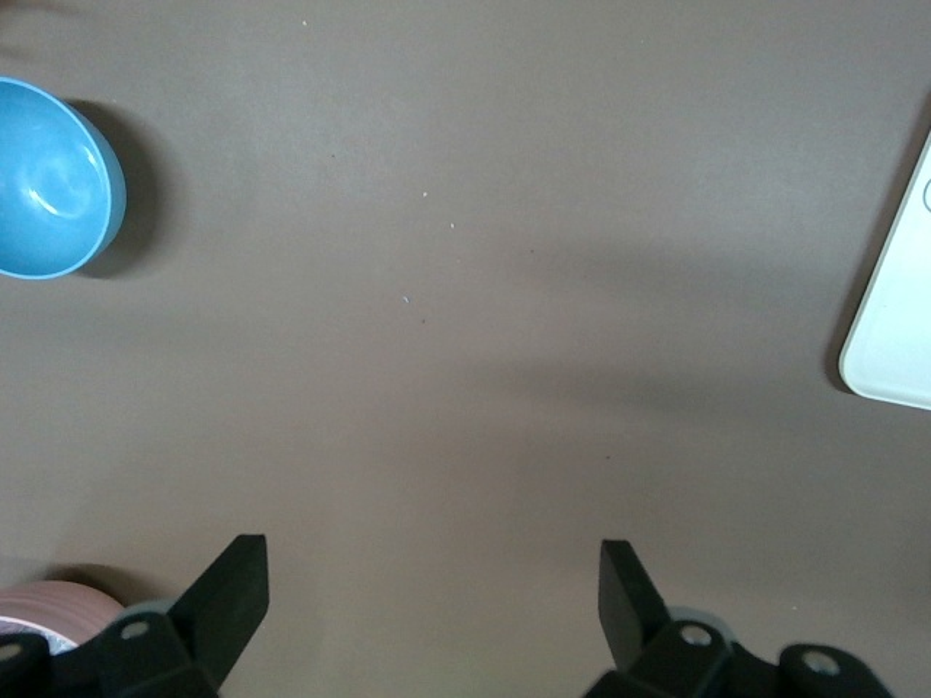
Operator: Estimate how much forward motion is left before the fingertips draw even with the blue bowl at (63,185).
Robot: 11.1 inches
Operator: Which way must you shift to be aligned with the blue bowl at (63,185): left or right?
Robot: left
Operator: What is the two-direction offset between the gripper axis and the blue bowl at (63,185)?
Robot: left 12.0 inches, then up 6.7 inches
